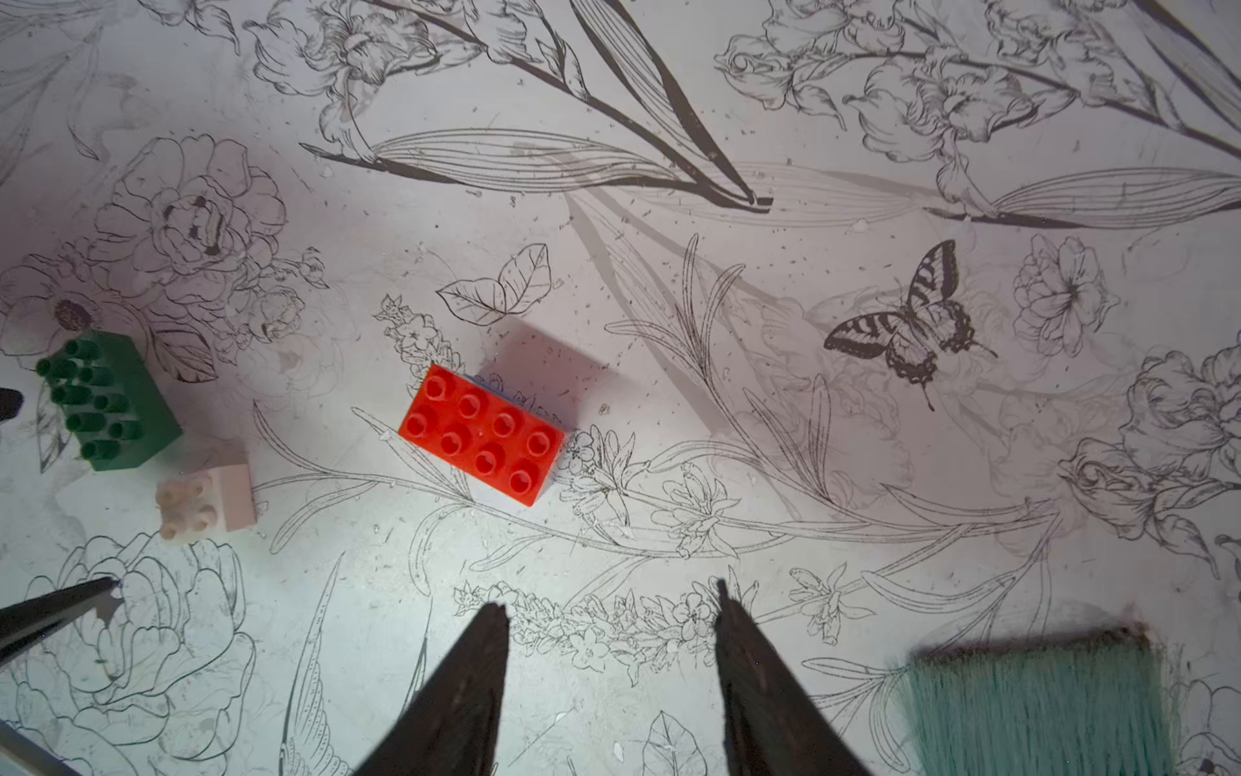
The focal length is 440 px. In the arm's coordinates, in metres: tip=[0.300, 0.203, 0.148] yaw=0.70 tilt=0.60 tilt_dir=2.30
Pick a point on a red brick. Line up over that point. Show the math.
Red brick: at (484, 434)
Where the gripper would land: (618, 519)
Offset right in the image ~ -0.055 m
Offset up in the image ~ 0.041 m
Image right, in the arm's axes = (cos(yaw), sin(yaw)) = (cos(0.70), sin(0.70)) = (0.765, 0.644)
Image up, in the arm's axes = (-sin(yaw), cos(yaw)) = (-0.644, 0.765)
Move = offset right * image right + offset up * image up = -0.055 * (0.765, 0.644) + 0.041 * (-0.644, 0.765) = (-0.068, -0.004) m
Target = tip + move = (0.300, 0.203) + (-0.068, -0.004) = (0.232, 0.199) m
Length of the move = sqrt((-0.068)**2 + (-0.004)**2) = 0.068 m
Lined up already (within 0.02 m)? 0.068 >= 0.02, so no
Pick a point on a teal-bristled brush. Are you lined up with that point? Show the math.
Teal-bristled brush: at (1033, 700)
Where the gripper would land: (618, 519)
Offset right in the image ~ 0.204 m
Offset up in the image ~ -0.078 m
Image right, in the arm's axes = (cos(yaw), sin(yaw)) = (cos(0.70), sin(0.70)) = (0.765, 0.644)
Image up, in the arm's axes = (-sin(yaw), cos(yaw)) = (-0.644, 0.765)
Move = offset right * image right + offset up * image up = 0.204 * (0.765, 0.644) + (-0.078) * (-0.644, 0.765) = (0.206, 0.072) m
Target = tip + move = (0.300, 0.203) + (0.206, 0.072) = (0.506, 0.275) m
Length of the move = sqrt(0.206**2 + 0.072**2) = 0.218 m
Lined up (within 0.02 m)? 0.218 >= 0.02, so no
